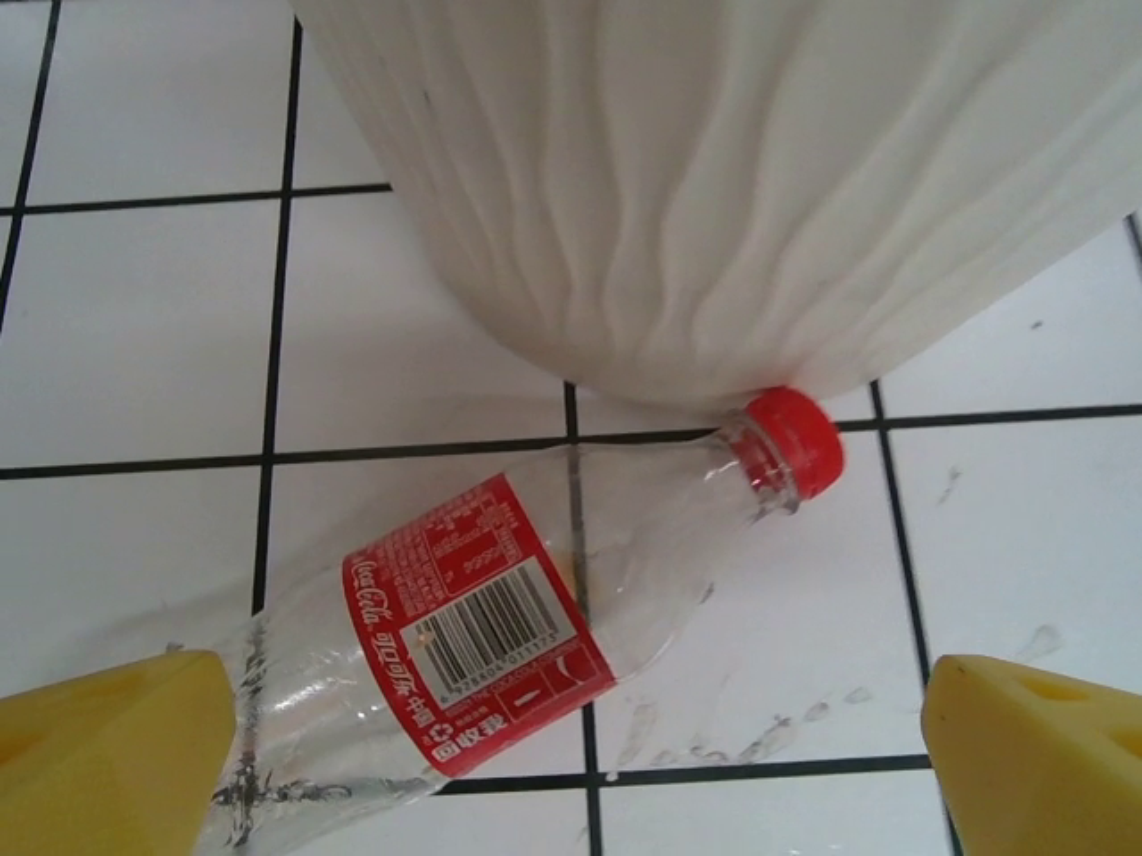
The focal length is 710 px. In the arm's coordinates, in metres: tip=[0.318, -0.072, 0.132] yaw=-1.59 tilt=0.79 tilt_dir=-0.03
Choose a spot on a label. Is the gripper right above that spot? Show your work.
Label: at (482, 651)
Where the gripper would land: (573, 680)
Error right in the image ≈ -0.019 m
Error up in the image ≈ 0.006 m
Image right, in the arm's axes = (cos(yaw), sin(yaw)) = (cos(-1.59), sin(-1.59)) = (-0.019, -1.000)
Image up, in the arm's axes = (-sin(yaw), cos(yaw)) = (1.000, -0.019)
Move = error right × image right + error up × image up = -0.019 × (-0.019, -1.000) + 0.006 × (1.000, -0.019) = (0.006, 0.019) m
Goal = tip + move = (0.318, -0.072) + (0.006, 0.019) = (0.324, -0.053) m
Distance to move = √(0.006² + 0.019²) = 0.01992 m
Lined up (within 0.02 m)? 0.01992 < 0.02, so yes
